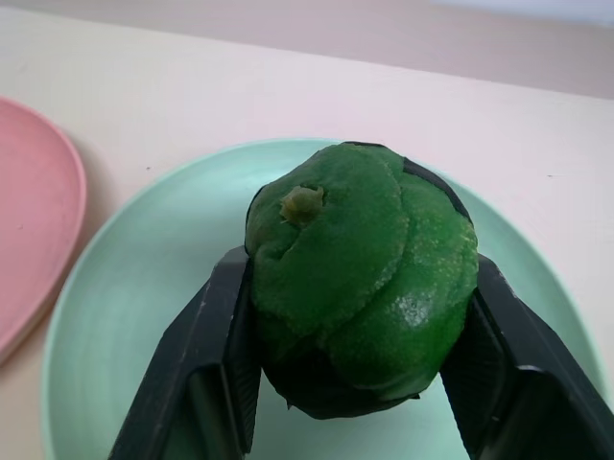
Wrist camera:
- Teleop here, how wide is the pepper @ x=361, y=241 so I can set the jaws? (Unit: centimeters)
- 4.1 centimeters
- Could you figure out which of the mint green plate @ x=152, y=256 and the pepper @ x=361, y=241 is farther away?
- the mint green plate
